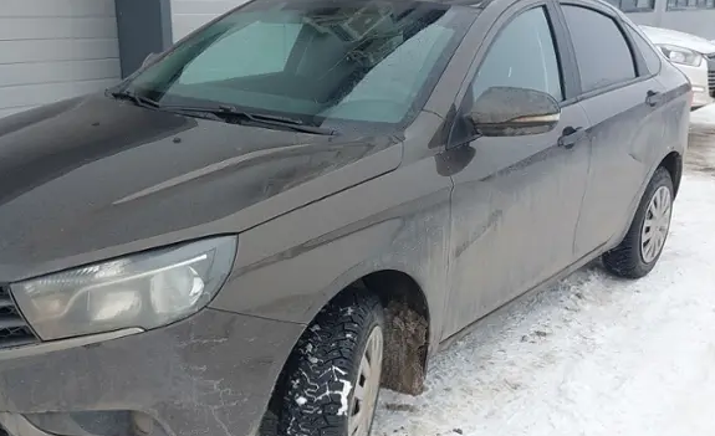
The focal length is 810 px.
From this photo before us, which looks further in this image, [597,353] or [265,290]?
[597,353]

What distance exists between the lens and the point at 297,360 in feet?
8.10

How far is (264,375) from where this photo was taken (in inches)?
90.0

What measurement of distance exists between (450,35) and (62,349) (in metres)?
1.91

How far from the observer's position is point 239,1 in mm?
7490

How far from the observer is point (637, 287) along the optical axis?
4821 mm

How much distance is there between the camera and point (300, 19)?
362cm

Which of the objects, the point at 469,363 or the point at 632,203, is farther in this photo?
the point at 632,203

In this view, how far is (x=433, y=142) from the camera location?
288 cm

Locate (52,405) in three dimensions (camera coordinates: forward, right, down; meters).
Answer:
(2.10, -0.80, 0.50)

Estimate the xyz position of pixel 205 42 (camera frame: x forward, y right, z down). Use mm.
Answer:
(3744, -698, -805)

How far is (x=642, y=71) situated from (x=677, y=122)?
1.62ft

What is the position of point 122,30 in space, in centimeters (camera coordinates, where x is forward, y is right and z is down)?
(655, -190, -151)

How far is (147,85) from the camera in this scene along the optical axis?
3511mm

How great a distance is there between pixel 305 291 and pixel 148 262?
0.47m

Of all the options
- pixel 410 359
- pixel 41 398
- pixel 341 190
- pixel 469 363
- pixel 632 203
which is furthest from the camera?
pixel 632 203

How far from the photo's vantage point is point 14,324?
2.08 m

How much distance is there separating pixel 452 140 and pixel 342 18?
0.88 meters

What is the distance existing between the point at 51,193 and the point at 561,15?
101 inches

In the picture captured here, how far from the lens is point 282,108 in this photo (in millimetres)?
3040

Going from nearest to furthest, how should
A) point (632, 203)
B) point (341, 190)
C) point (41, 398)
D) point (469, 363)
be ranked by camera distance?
point (41, 398), point (341, 190), point (469, 363), point (632, 203)

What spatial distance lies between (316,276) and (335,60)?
118 cm

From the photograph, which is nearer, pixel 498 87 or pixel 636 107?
pixel 498 87
